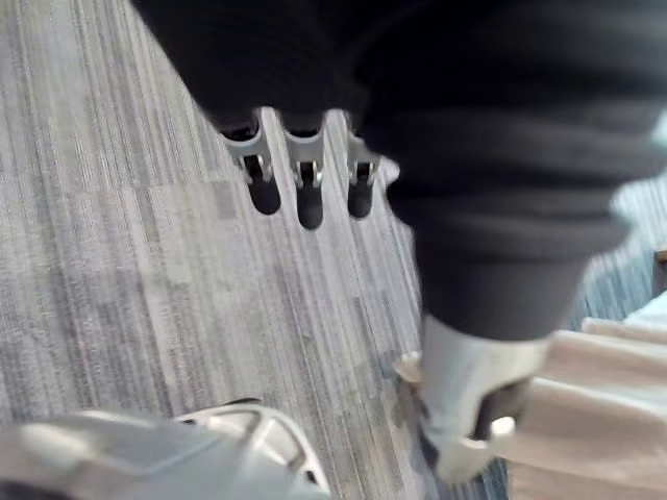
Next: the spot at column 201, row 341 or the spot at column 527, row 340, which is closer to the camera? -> The spot at column 527, row 340
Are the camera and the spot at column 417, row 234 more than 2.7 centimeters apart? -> Yes
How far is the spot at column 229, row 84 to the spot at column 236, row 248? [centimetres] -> 54.4 centimeters
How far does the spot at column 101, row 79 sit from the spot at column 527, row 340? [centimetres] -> 71.1 centimeters
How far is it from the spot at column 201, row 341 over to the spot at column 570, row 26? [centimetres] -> 58.4 centimeters
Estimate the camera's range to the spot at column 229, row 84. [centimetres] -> 7.3 centimeters
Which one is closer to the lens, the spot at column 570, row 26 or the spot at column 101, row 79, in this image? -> The spot at column 570, row 26
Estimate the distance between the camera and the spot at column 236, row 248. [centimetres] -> 58.8 centimeters
